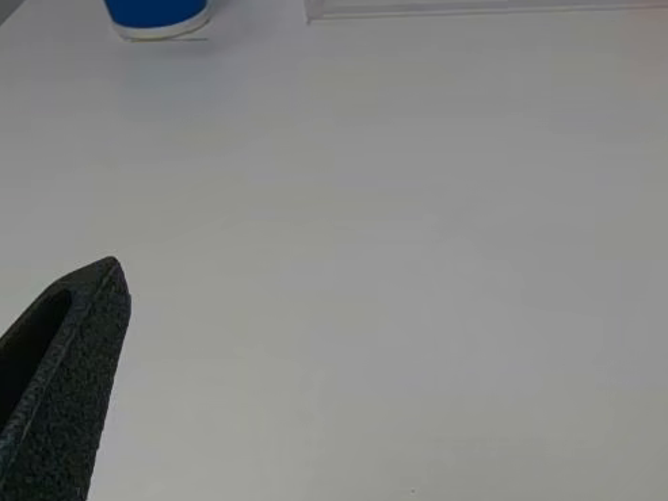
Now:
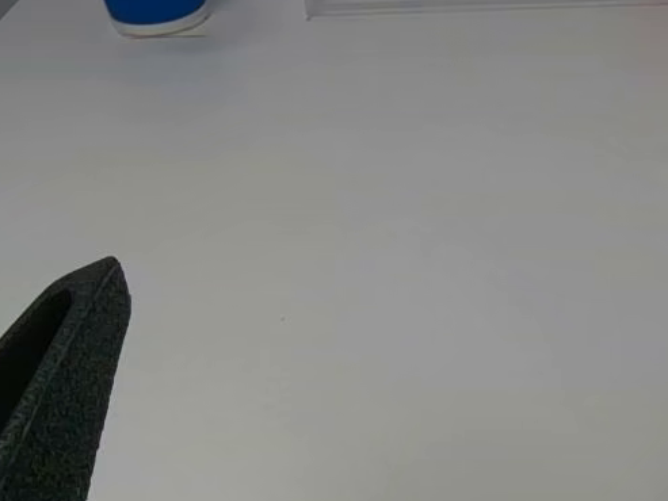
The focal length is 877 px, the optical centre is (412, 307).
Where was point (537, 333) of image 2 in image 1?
[534, 333]
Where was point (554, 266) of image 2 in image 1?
[552, 266]
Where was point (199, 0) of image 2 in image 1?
[201, 4]
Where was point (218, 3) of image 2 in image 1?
[219, 7]
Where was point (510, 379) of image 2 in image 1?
[507, 378]
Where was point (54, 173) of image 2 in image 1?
[56, 176]
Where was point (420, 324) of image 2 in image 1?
[419, 324]
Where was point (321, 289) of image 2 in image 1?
[321, 289]
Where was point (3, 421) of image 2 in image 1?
on the gripper
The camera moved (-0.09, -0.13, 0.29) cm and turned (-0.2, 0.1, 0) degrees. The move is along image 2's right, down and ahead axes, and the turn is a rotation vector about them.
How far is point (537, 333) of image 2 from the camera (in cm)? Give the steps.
Match in image 1: (534, 333)
Lens distortion: small
With the camera's turn undone = (534, 333) rotated by (0.2, -0.1, 0) degrees = (532, 330)
Disparity in x = 532 - 537 = -5 px, too small to triangulate
Depth by eye: about 31.3 cm
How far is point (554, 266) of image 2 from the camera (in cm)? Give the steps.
Match in image 1: (552, 266)
Lens distortion: small
With the camera's turn undone = (552, 266) rotated by (0.2, -0.1, 0) degrees = (550, 263)
Disparity in x = 550 - 554 = -4 px, too small to triangulate
Depth by eye: about 34.2 cm
